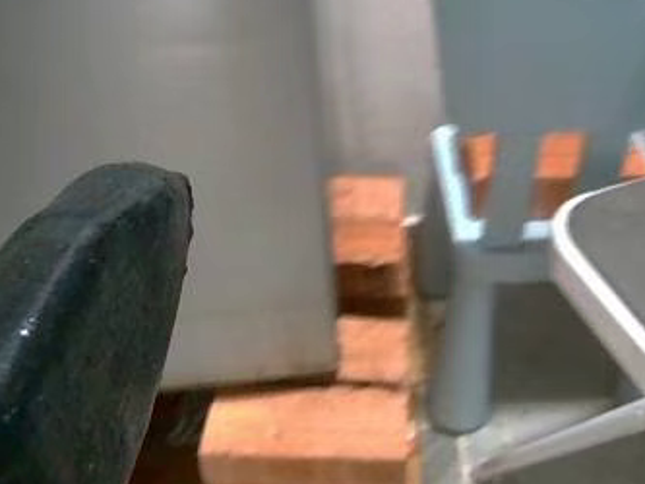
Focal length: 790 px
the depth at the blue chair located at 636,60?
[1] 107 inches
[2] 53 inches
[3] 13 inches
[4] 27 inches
4
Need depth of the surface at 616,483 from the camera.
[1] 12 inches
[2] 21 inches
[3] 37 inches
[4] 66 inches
3
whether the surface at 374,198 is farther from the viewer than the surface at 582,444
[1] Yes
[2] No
1
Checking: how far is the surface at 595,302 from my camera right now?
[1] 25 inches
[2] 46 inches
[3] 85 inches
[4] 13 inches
1
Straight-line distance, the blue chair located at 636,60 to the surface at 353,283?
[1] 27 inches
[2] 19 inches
2
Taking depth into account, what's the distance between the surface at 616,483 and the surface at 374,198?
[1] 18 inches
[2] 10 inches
1
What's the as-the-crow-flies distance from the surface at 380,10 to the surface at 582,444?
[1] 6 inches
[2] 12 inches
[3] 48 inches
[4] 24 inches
4
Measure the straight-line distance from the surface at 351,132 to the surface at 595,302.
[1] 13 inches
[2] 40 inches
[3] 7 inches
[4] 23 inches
4
